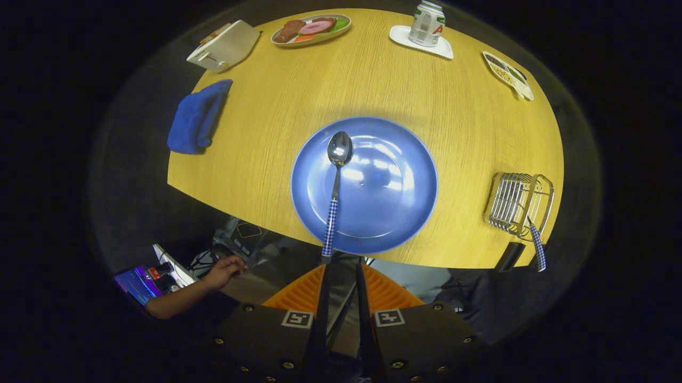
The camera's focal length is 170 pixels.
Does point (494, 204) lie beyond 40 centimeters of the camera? no
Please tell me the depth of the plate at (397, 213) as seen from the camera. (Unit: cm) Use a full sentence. From where the picture was taken, the plate at (397, 213) is about 24.9 centimeters away.
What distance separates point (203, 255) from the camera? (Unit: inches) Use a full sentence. The depth of point (203, 255) is 42.8 inches.
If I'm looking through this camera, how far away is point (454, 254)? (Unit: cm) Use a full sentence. The estimated depth of point (454, 254) from the camera is 25.2 centimeters.
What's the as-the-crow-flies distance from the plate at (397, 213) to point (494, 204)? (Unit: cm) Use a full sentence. The distance of the plate at (397, 213) from point (494, 204) is about 17.1 centimeters.
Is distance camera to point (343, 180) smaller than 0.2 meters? no
